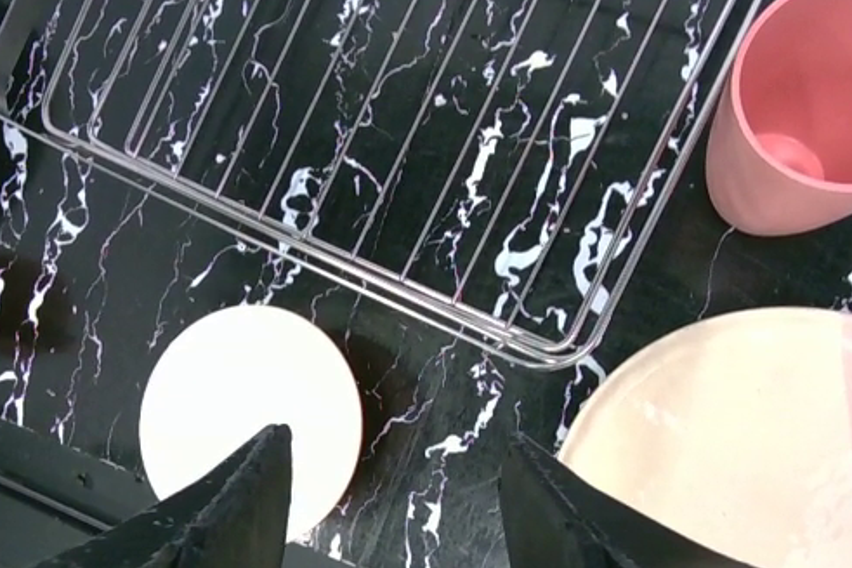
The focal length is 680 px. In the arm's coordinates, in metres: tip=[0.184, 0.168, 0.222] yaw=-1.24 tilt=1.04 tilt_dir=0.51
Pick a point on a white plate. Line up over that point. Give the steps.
White plate: at (249, 369)
Going straight down, the gripper lands at: (513, 453)
Error right in the image ~ -0.125 m
Error up in the image ~ 0.042 m
Image right, in the arm's axes = (cos(yaw), sin(yaw)) = (cos(-1.24), sin(-1.24)) = (0.325, -0.946)
Image up, in the arm's axes = (-sin(yaw), cos(yaw)) = (0.946, 0.325)
Move = error right * image right + error up * image up = -0.125 * (0.325, -0.946) + 0.042 * (0.946, 0.325) = (-0.001, 0.132) m
Target = tip + move = (0.184, 0.168) + (-0.001, 0.132) = (0.183, 0.300) m
Length of the move = sqrt((-0.001)**2 + 0.132**2) = 0.132 m
Already lined up (within 0.02 m)? 0.132 >= 0.02, so no
